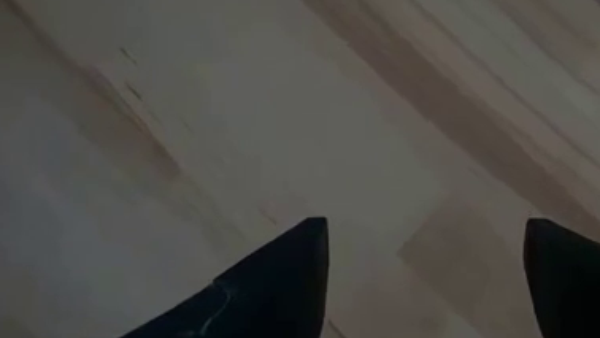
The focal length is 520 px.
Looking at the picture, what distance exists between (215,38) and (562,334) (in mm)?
242

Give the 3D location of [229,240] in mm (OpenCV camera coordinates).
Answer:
(-33, 34, 260)

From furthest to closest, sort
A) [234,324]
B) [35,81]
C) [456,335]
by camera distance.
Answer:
[35,81] > [456,335] > [234,324]

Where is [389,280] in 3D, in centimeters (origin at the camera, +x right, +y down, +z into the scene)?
(4.5, 5.5, 25.6)

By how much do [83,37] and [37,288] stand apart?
0.12 m

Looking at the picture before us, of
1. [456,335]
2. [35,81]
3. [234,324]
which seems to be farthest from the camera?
[35,81]

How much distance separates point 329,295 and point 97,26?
0.604 feet

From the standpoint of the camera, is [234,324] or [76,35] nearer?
[234,324]

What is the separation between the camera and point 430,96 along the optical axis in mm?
282

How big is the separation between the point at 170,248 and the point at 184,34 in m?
0.11

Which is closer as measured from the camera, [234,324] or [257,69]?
[234,324]

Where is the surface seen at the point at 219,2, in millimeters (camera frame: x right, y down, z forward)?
(-43, -92, 292)

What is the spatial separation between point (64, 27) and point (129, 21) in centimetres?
3.2

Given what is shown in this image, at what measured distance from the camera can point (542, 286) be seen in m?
0.09

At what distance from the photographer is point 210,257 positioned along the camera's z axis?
257mm

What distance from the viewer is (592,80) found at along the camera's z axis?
288mm

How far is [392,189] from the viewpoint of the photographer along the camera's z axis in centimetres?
26.8

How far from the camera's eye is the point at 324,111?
0.28 meters

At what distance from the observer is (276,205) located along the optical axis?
26.4cm

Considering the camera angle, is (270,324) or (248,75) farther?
(248,75)

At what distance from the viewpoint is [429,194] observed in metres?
0.27

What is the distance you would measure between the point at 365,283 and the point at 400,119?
89 millimetres

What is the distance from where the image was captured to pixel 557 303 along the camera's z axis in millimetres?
85
